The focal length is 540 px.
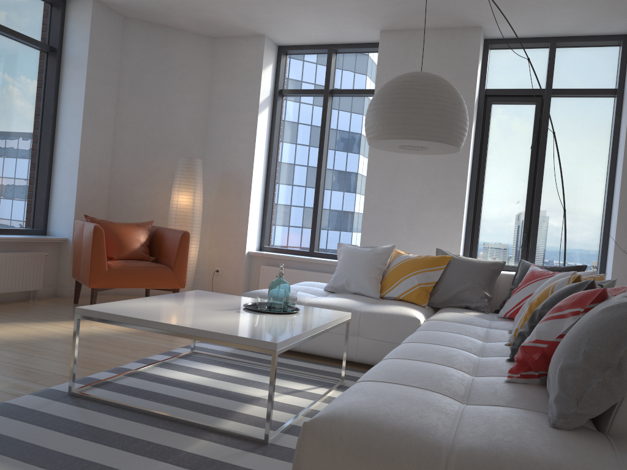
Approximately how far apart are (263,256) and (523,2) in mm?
3518

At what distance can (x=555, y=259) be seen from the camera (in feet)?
17.6

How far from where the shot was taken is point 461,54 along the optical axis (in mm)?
5252

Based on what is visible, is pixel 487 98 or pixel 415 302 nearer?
pixel 415 302

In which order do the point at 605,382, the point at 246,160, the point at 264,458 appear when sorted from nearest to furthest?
the point at 605,382
the point at 264,458
the point at 246,160

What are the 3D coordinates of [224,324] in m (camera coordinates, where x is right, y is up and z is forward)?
(-0.42, -0.42, 2.58)

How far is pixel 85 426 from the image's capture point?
230 cm

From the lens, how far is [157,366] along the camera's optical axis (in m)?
3.30

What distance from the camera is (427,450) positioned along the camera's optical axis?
1.41 meters

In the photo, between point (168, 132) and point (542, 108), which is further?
point (168, 132)

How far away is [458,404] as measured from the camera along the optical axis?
179 cm

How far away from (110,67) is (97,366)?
3.66m

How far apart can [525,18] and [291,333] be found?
3.97m

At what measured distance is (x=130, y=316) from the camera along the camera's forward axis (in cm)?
255

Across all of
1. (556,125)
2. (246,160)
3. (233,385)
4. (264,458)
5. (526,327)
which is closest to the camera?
(264,458)

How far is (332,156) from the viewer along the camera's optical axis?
6194mm

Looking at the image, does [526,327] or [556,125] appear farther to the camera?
[556,125]

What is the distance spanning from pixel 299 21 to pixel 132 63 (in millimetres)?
1879

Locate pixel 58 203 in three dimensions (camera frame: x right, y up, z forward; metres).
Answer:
(-2.59, 0.32, 5.50)

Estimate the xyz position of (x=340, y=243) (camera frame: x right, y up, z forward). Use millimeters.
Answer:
(237, -77, 4723)

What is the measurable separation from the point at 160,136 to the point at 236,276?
69.9 inches

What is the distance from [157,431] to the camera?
7.61 feet

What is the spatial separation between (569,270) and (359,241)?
102 inches
